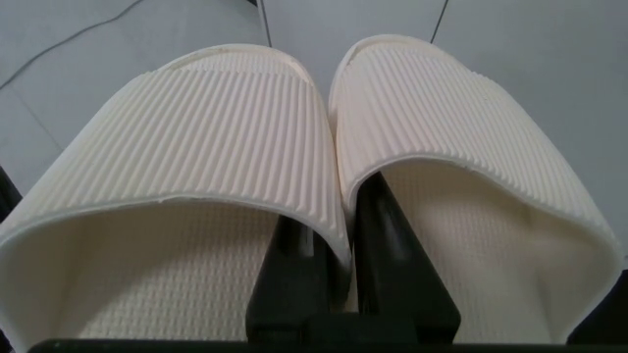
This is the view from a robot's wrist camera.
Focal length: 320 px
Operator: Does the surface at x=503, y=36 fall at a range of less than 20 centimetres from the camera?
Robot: no
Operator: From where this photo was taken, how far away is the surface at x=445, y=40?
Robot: 31.2 centimetres
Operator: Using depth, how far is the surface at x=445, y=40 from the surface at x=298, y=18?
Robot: 23.1 centimetres
